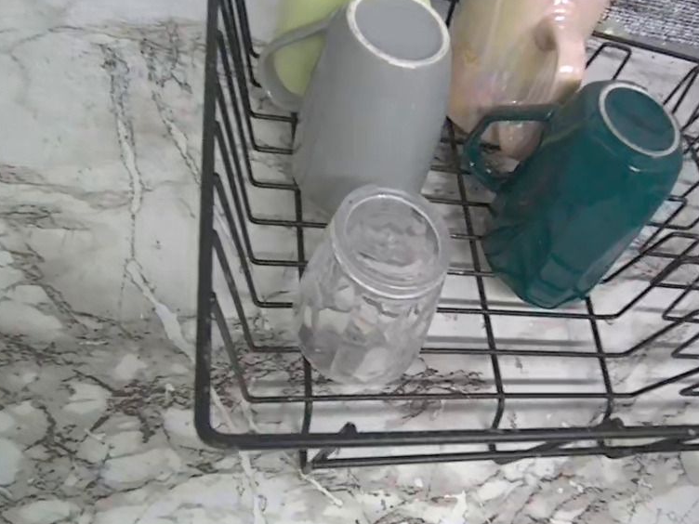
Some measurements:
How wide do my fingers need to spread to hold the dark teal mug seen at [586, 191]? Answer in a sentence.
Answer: I'd estimate 109 millimeters.
